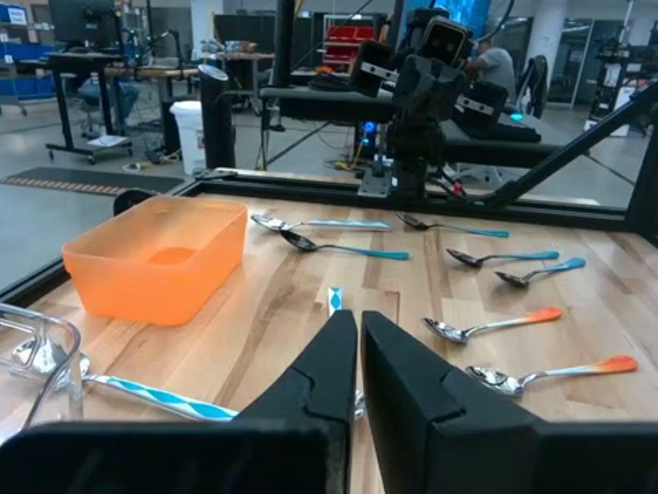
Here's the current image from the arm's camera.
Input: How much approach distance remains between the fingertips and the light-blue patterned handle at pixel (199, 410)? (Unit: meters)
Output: Roughly 0.151 m
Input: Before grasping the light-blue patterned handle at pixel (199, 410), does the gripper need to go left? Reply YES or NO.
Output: YES
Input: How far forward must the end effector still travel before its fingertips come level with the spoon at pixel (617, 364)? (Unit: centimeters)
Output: Roughly 22.9 cm
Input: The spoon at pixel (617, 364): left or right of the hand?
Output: Right
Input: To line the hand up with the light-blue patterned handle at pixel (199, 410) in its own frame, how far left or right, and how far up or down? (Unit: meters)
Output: Left: 0.092 m / down: 0.151 m
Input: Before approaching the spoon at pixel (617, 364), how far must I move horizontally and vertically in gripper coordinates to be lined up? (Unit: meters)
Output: Right: 0.248 m / down: 0.166 m
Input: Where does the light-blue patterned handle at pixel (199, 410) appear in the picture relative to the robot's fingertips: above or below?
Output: Below
